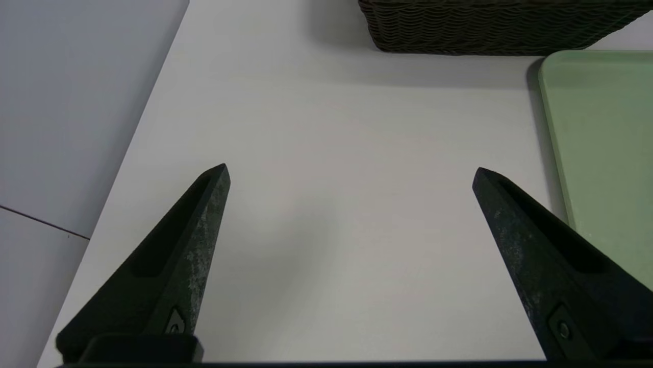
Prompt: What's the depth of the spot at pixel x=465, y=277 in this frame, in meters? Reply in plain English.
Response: Seen from the camera, the spot at pixel x=465, y=277 lies at a depth of 0.265 m.

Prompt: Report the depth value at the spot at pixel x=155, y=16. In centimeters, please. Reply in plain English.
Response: The spot at pixel x=155, y=16 has a depth from the camera of 39.4 cm.

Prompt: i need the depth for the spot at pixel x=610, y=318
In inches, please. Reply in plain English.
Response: Measured from the camera, the spot at pixel x=610, y=318 is 2.6 in away.

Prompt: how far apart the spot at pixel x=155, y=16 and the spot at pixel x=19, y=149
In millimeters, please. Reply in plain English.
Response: The spot at pixel x=155, y=16 and the spot at pixel x=19, y=149 sit about 228 mm from each other.

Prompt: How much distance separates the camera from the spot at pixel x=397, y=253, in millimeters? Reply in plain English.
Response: The spot at pixel x=397, y=253 lies at roughly 278 mm from the camera.

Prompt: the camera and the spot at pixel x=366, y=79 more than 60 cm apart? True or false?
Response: false

